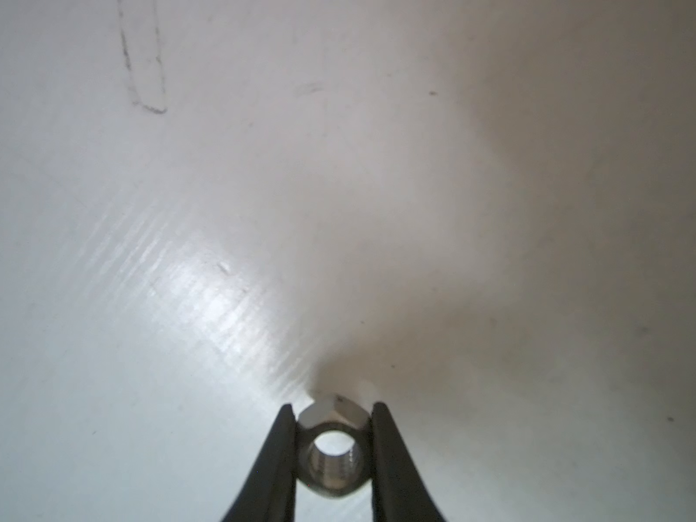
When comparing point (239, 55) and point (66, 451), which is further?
point (66, 451)

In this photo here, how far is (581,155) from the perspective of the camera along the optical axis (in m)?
0.10

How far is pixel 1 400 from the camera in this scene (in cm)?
10.4

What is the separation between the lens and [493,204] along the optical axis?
10.0cm

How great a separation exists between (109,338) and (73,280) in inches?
0.88

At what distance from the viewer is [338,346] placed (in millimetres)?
107

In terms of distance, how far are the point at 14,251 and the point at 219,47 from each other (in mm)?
95

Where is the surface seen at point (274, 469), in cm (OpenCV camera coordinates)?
(-1.7, 4.4, 6.6)

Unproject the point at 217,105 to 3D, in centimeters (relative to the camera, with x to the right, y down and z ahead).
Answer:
(-4.2, -4.6, 9.0)

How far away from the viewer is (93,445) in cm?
10.9

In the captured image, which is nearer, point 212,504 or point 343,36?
point 343,36

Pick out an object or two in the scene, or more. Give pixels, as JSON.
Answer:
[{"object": "silver nut", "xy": [333, 456]}]

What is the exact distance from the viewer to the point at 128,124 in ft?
0.29

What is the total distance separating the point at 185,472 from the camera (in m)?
0.11

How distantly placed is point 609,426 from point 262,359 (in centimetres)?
13.2

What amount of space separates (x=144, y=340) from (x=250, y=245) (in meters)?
0.05

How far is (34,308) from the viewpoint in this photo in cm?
9.8
